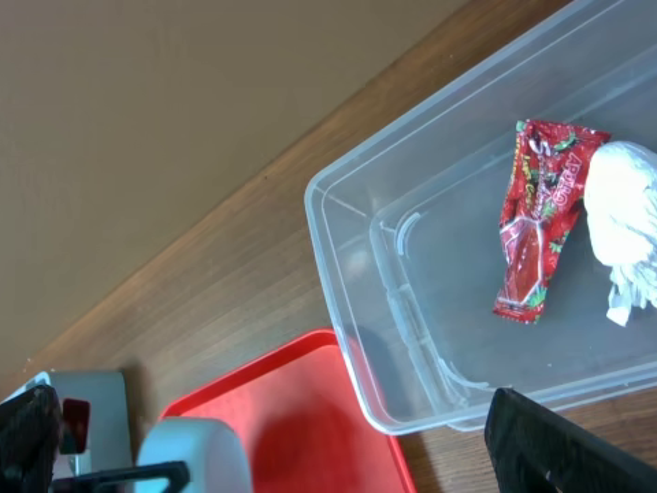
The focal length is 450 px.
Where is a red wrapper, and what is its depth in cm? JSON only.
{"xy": [556, 145], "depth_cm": 29.5}
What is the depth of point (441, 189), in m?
0.36
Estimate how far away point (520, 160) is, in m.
0.30
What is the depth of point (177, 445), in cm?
34.0
